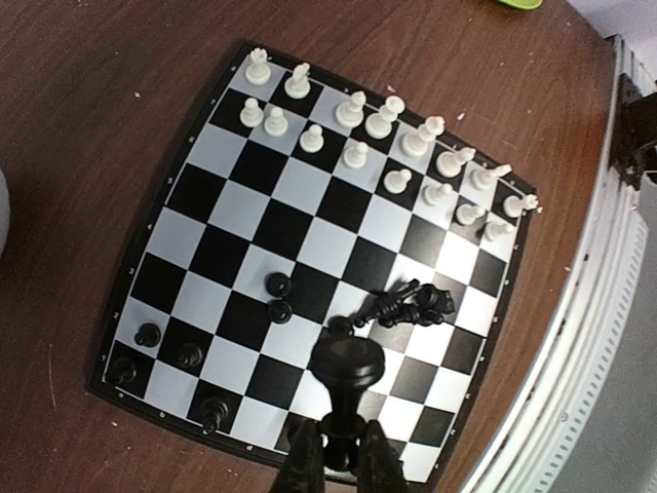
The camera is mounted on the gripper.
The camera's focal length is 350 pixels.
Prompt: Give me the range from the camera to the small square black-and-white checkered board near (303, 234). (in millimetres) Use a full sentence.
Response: The camera sees the small square black-and-white checkered board near (303, 234) at a depth of 225 mm.

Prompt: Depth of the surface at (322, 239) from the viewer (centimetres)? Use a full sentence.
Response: From where the picture was taken, the surface at (322, 239) is about 23 cm away.

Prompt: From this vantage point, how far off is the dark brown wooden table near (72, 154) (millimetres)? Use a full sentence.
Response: Measured from the camera, the dark brown wooden table near (72, 154) is 205 mm away.

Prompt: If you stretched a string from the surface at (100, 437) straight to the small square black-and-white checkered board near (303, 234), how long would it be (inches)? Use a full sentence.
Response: The 3D distance between the surface at (100, 437) and the small square black-and-white checkered board near (303, 234) comes to 9 in.

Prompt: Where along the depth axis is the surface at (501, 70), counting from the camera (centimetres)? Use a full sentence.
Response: The z-distance from the camera to the surface at (501, 70) is 30 cm.

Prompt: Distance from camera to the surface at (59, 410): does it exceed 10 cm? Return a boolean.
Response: True

